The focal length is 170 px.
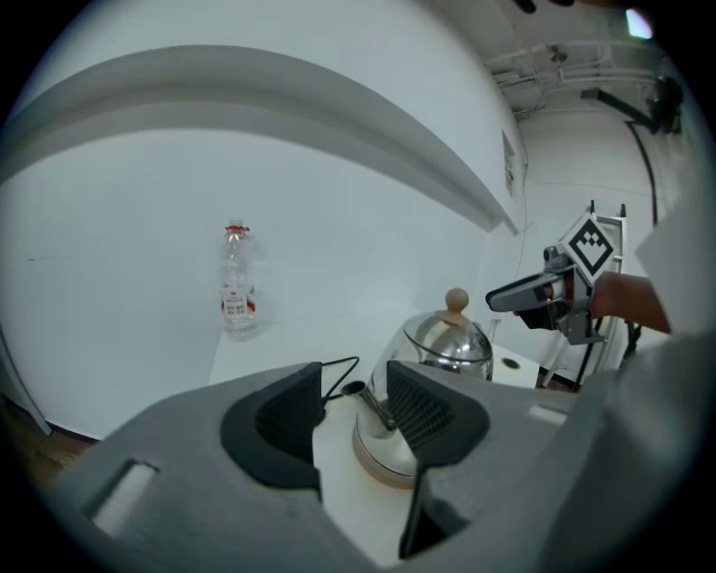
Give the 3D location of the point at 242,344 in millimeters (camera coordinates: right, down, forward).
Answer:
(-302, 153, 375)

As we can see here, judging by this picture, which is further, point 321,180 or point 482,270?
point 482,270

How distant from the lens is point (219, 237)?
0.360 metres

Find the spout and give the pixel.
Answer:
[376, 405]

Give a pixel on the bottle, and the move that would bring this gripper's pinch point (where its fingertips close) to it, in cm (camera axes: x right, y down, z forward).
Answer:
(237, 294), offset (-29.7, -3.0, 24.4)

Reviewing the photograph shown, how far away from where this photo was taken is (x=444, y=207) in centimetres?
77.1

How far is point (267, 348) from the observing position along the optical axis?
1.266 feet

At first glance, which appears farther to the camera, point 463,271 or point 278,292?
point 463,271

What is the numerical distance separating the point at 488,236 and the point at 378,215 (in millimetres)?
1158

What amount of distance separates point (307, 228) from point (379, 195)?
294 mm

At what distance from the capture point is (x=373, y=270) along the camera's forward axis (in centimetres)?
64.7

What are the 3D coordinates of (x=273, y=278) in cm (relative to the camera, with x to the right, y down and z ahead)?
(-25.1, -2.1, 46.8)

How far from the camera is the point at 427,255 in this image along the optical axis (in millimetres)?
796

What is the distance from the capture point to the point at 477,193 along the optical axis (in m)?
0.791

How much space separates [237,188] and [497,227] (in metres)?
1.682

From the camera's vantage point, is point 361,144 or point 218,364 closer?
point 218,364

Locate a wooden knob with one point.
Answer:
[455, 299]

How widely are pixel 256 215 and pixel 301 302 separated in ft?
0.973

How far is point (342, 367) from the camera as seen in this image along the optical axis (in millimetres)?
369

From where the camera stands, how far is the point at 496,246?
3.892ft
